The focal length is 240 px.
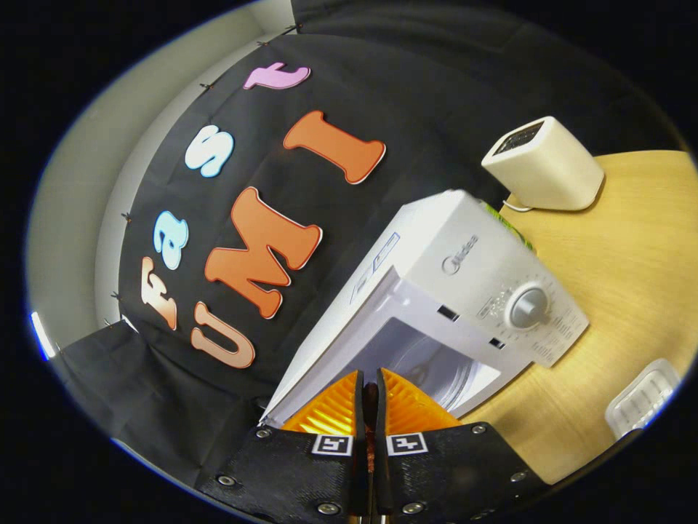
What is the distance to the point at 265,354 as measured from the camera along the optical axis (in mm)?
728

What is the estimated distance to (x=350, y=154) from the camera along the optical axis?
0.58m

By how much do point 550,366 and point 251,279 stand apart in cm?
74.2

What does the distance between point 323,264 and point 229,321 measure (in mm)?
425

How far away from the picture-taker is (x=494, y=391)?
216 mm

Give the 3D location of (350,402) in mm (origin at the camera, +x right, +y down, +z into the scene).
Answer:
(-1, 78, 94)

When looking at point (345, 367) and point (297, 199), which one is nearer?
point (345, 367)

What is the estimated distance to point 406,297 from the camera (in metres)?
0.18

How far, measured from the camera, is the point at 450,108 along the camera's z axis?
0.51 metres

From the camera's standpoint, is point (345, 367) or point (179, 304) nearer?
point (345, 367)

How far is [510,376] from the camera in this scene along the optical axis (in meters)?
0.20

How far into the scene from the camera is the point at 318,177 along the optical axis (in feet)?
1.96

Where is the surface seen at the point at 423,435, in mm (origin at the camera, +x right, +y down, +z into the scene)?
(25, 70, 57)

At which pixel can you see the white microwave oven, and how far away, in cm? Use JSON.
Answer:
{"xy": [467, 291], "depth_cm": 14.5}

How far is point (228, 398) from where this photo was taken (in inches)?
29.69

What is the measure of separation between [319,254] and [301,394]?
0.46 metres

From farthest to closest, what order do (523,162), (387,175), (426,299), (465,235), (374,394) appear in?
(387,175), (523,162), (426,299), (465,235), (374,394)

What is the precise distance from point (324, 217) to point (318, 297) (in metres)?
0.26
